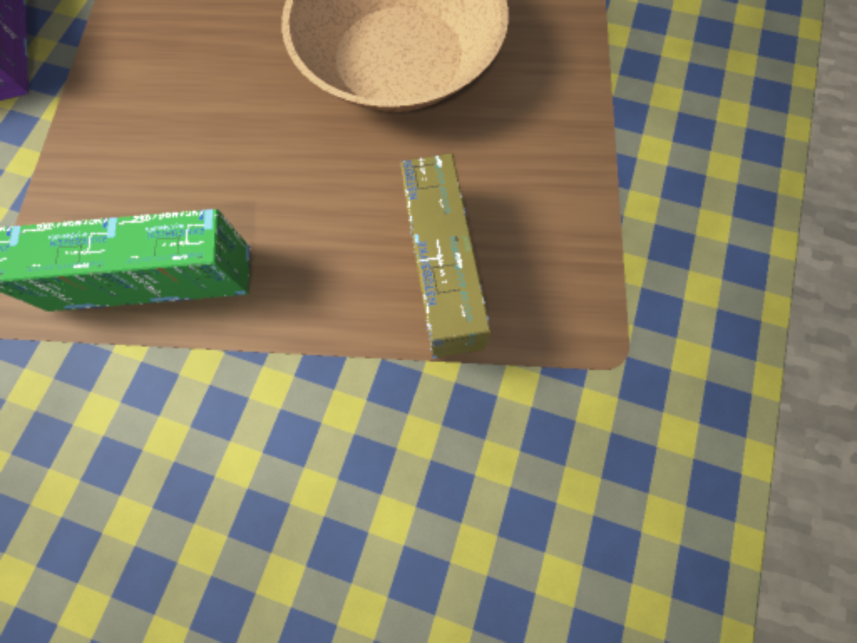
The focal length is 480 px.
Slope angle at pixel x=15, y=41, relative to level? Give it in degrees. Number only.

90

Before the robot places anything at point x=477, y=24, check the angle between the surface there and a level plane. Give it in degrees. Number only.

52

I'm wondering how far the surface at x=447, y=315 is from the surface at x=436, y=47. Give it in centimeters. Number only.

21.3

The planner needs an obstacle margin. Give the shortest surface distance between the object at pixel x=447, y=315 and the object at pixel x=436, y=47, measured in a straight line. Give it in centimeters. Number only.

4.0

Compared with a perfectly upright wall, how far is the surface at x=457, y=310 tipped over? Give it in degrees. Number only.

90

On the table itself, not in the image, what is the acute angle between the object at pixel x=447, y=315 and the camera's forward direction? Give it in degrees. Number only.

5

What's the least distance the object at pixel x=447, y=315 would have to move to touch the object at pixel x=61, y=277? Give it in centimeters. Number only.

9.9

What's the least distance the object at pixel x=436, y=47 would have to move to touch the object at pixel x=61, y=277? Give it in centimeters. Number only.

9.9

